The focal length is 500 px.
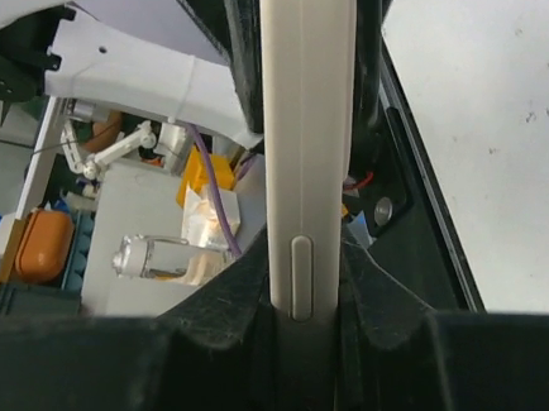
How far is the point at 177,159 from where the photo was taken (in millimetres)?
1591

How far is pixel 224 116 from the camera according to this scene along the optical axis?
48.3 centimetres

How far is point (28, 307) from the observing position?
2.469 metres

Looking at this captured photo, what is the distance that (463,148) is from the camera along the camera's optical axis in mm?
434

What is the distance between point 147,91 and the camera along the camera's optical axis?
1.478ft

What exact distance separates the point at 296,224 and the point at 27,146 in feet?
11.388

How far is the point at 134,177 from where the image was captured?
3260 millimetres

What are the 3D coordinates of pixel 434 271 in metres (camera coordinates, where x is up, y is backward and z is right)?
(-0.058, -0.436, 0.142)

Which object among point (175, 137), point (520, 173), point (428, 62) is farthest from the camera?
point (175, 137)

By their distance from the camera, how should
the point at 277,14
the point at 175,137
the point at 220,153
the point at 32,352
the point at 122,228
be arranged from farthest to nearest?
the point at 122,228 > the point at 175,137 > the point at 220,153 > the point at 277,14 > the point at 32,352

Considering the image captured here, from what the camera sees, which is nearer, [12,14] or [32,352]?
[32,352]

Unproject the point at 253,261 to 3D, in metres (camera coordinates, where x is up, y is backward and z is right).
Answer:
(-0.012, -0.110, -0.004)

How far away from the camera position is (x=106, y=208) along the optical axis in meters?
3.083

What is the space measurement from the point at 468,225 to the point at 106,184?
9.882 feet

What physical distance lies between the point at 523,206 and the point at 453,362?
371 millimetres

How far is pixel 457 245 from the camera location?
0.419 meters

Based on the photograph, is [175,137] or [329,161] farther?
[175,137]

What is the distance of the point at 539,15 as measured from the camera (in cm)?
37.7

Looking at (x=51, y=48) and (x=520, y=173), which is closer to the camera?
(x=520, y=173)

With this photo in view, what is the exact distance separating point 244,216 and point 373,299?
855 millimetres

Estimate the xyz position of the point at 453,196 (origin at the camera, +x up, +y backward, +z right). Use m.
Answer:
(0.008, -0.434, 0.160)

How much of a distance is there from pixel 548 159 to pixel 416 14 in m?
0.280
